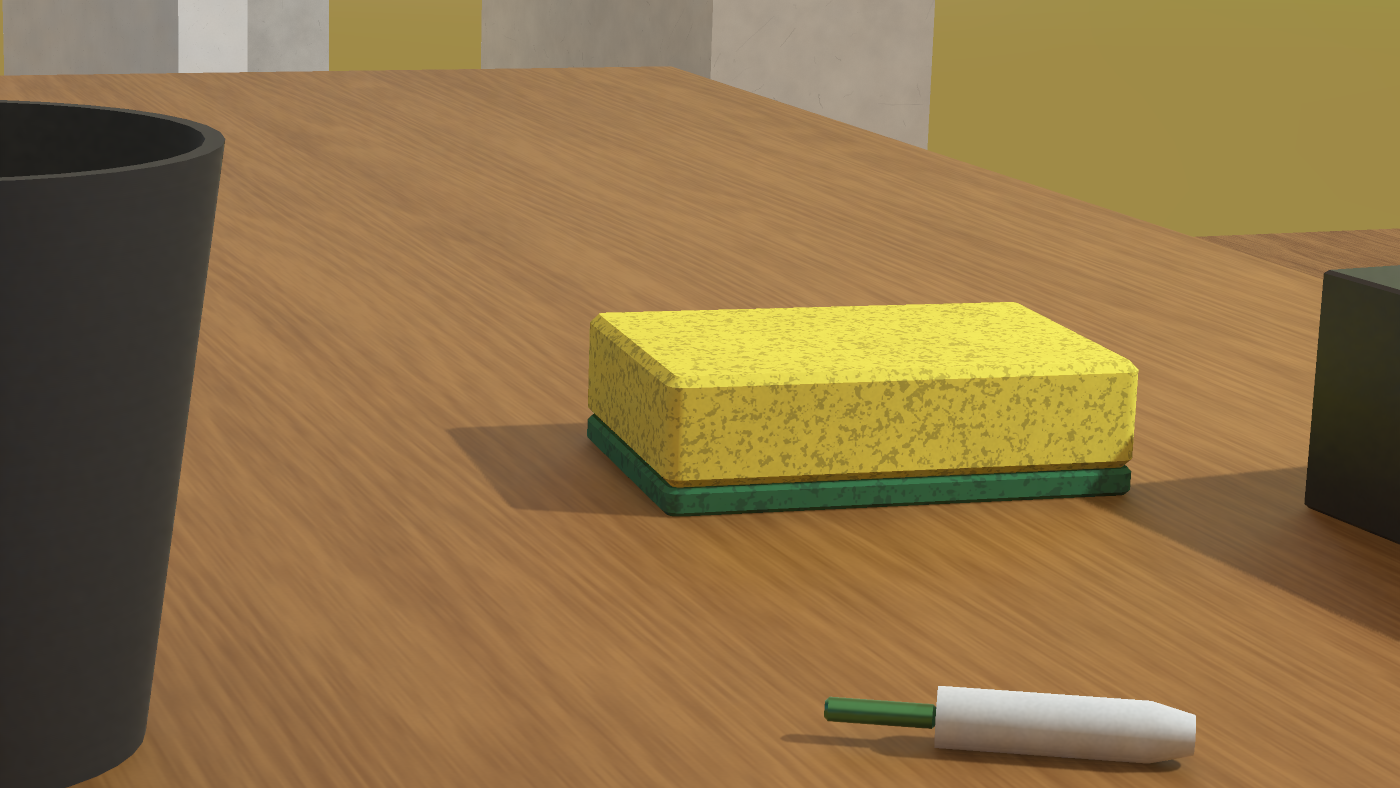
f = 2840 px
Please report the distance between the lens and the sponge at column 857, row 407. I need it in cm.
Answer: Approx. 59.0 centimeters.
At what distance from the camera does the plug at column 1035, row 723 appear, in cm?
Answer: Approx. 45.0 centimeters.
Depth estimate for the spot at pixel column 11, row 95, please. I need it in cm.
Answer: Approx. 118.5 centimeters.
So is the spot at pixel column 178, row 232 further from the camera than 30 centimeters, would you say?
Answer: Yes.
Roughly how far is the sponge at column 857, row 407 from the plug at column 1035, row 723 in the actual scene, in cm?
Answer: Approx. 15.0 centimeters.
